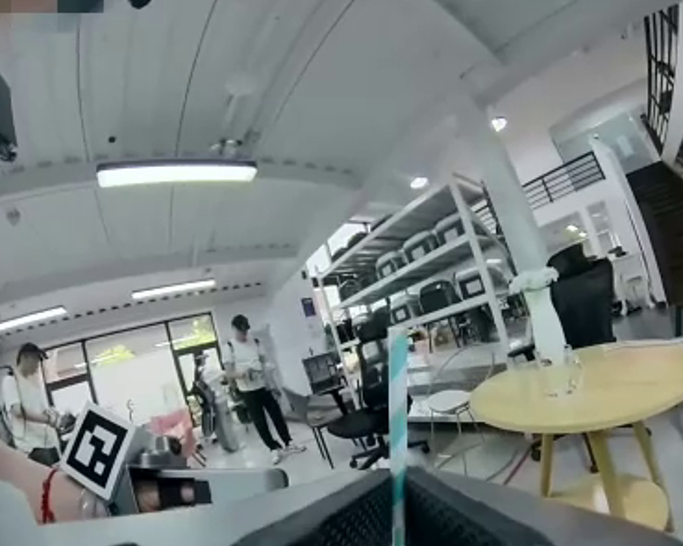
Work out how far the straw at <398, 491> is from pixel <213, 459>. Answer in metres.
4.68 m.
Camera distance of the straw at <398, 491>? Answer in metres.
0.08 m.
What's the depth of pixel <317, 206> in this frame? Answer in metres.
3.82 m.
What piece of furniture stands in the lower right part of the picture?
A round, light yellow table
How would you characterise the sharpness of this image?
The image is somewhat soft, and fine details in the background are blurred.
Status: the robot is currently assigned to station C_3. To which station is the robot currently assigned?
Station C_3
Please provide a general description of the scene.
The photograph shows a bright, white-walled indoor workspace seen through a wide-angle lens at a tilted angle. Several people stand on the left near large windows, while tall shelving occupies the middle of the room. A round table and office chairs are visible towards the right.
